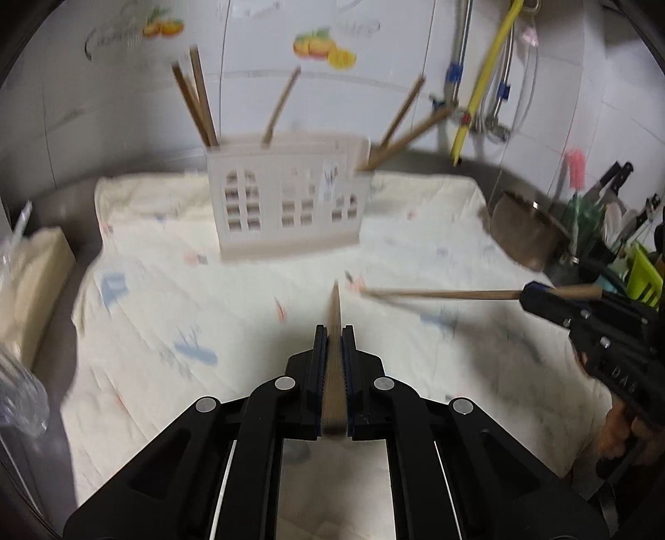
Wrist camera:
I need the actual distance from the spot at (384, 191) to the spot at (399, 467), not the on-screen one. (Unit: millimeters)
435 mm

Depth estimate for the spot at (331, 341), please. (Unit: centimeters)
12 cm

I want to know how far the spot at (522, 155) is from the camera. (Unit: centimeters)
47 cm

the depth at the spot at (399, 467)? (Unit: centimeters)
5 cm

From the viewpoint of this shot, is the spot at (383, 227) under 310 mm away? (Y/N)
N

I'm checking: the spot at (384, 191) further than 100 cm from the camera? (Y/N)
N

